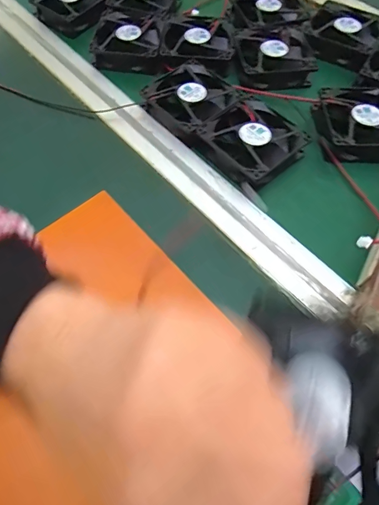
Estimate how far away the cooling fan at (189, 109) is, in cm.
40.5
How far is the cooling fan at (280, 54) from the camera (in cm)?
43.7
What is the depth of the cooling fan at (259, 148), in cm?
37.4
